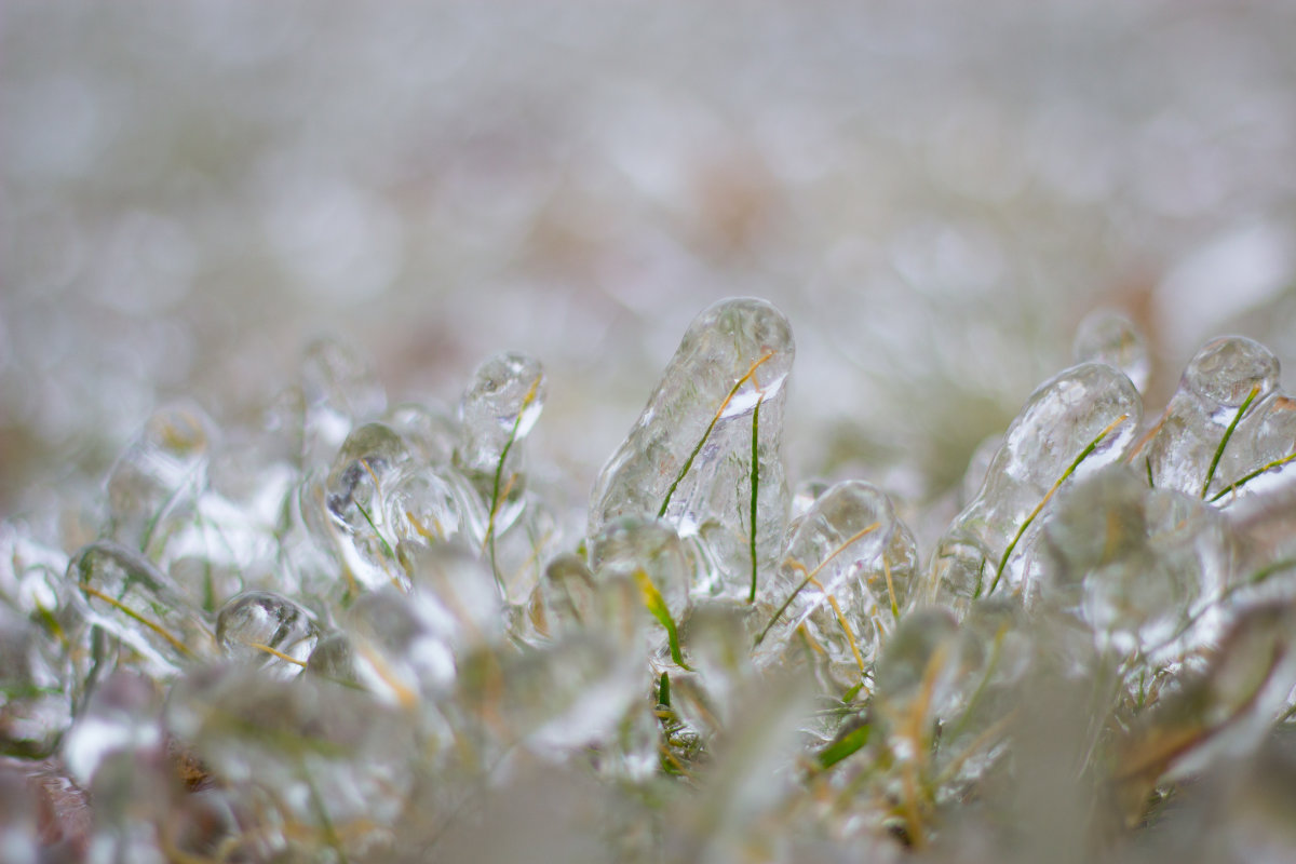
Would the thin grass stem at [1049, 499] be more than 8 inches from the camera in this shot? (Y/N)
N
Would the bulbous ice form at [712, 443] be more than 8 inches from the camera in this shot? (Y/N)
N
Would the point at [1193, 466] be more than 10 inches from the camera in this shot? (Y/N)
N
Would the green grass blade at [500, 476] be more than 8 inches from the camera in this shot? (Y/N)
N
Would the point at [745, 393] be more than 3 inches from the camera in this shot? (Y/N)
Y
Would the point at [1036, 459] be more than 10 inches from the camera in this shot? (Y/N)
N
